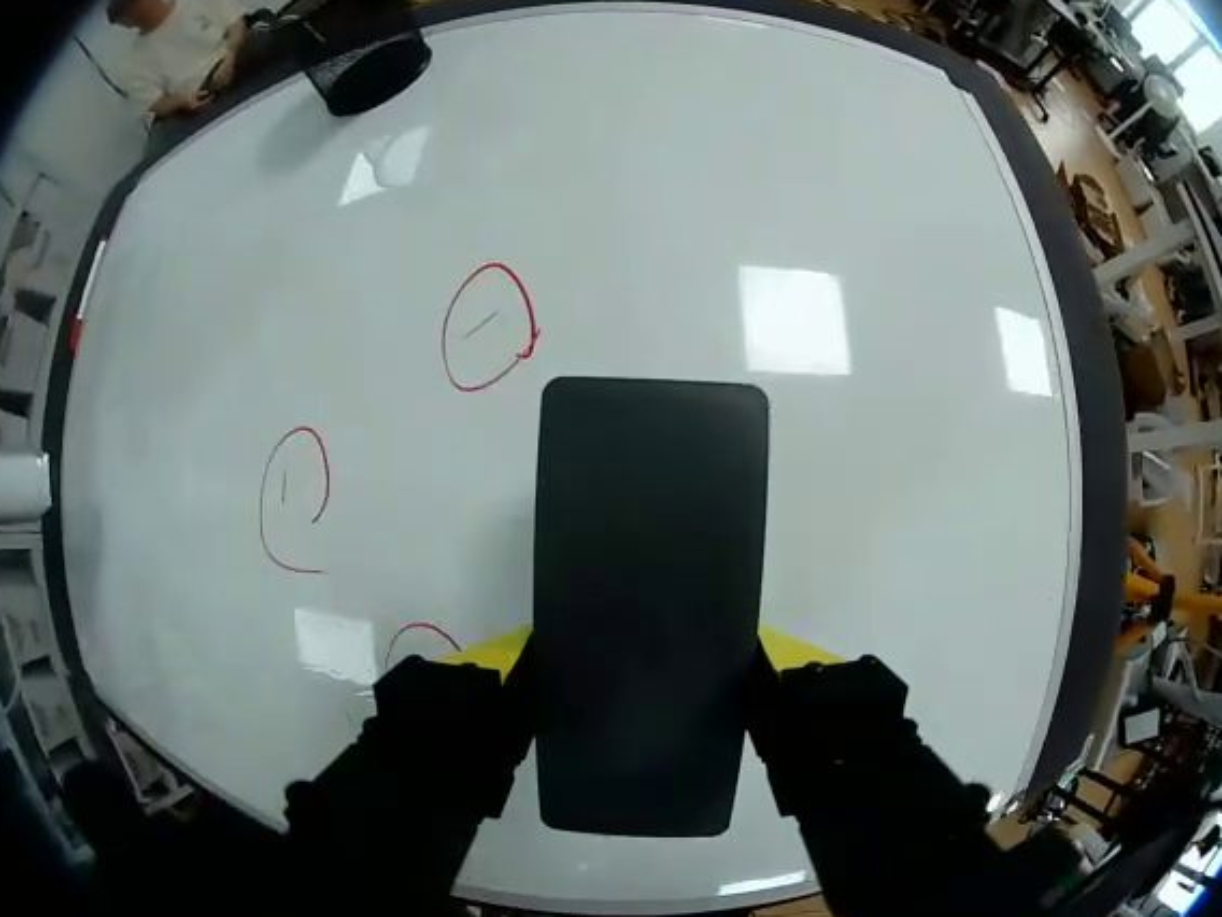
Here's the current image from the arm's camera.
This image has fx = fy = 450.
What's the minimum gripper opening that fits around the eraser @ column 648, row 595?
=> 4.9 cm
